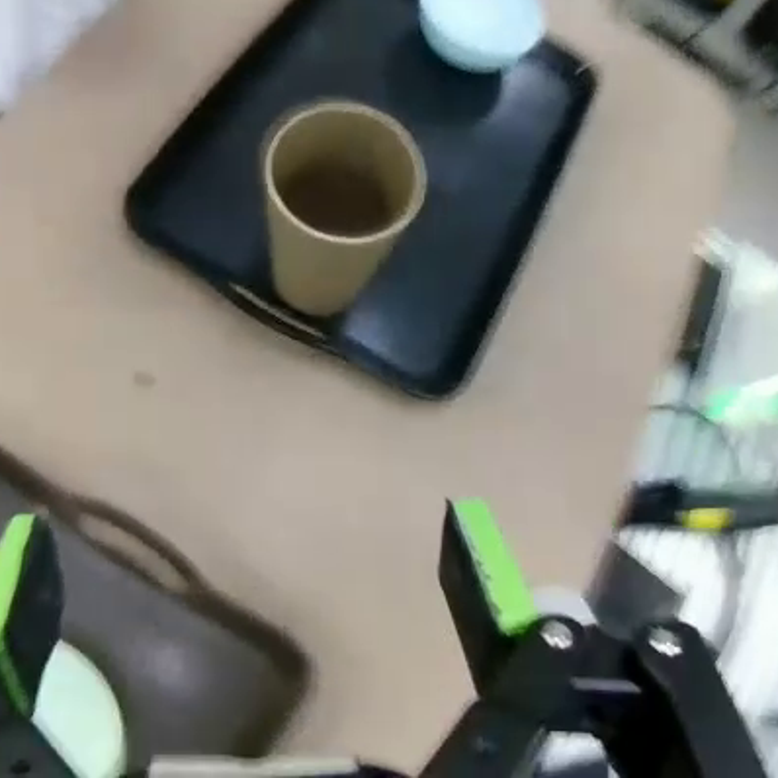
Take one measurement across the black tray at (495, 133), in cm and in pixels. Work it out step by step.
True size ≈ 28.7 cm
Edge pixels: (220, 82), (526, 246)
Size in pixels = sqrt((526 - 220)^2 + (246 - 82)^2) = 347 px
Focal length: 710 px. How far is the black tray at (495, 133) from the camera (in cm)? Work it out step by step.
Depth = focal length * true size / size in pixels = 710 * 28.7 / 347 = 58.7 cm
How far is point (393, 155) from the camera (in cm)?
40.8
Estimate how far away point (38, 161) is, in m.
0.546
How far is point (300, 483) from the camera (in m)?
0.483
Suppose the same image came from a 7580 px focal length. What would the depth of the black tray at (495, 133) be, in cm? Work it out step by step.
Depth = focal length * true size / size in pixels = 7580 * 28.7 / 347 = 626.9 cm
